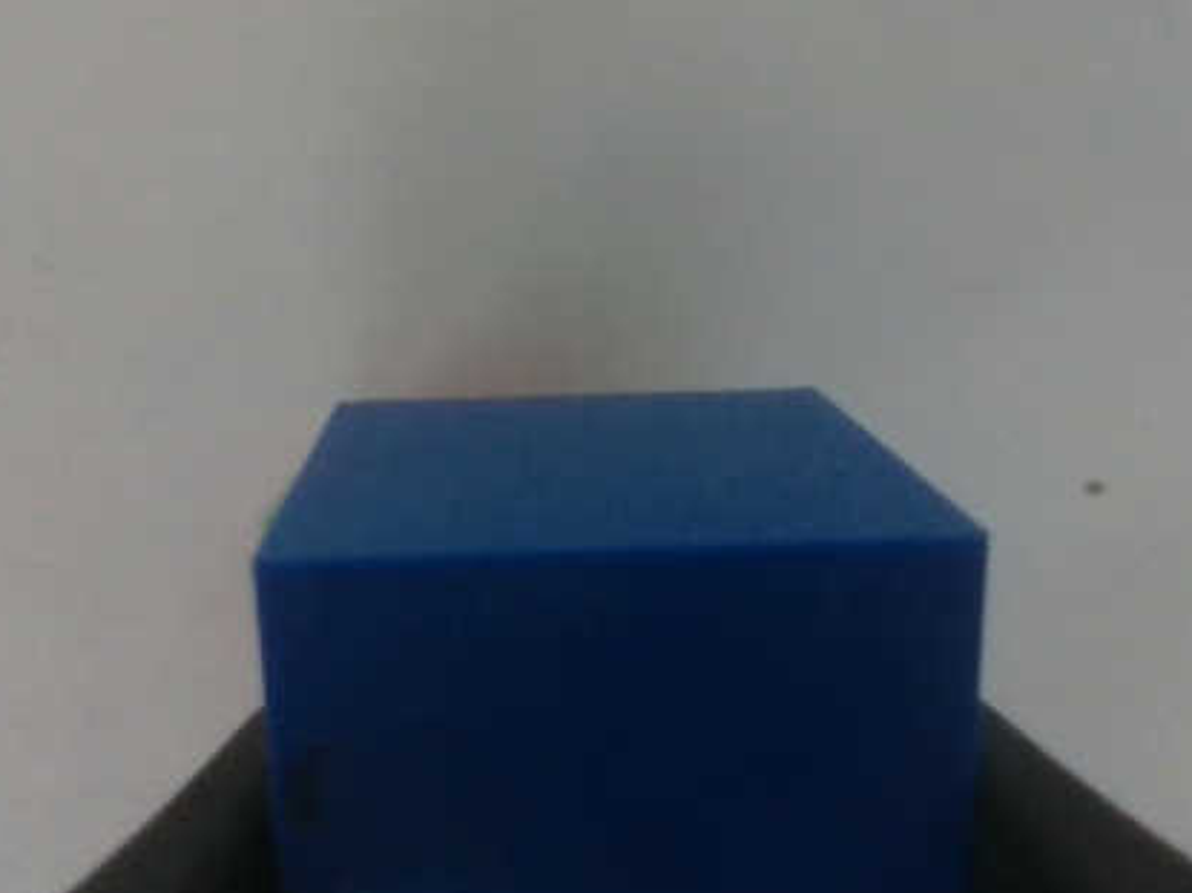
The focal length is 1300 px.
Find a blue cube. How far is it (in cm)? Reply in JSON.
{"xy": [618, 598], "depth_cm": 10.1}
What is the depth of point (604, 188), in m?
0.27
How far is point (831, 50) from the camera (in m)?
0.27
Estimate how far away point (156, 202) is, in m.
0.26
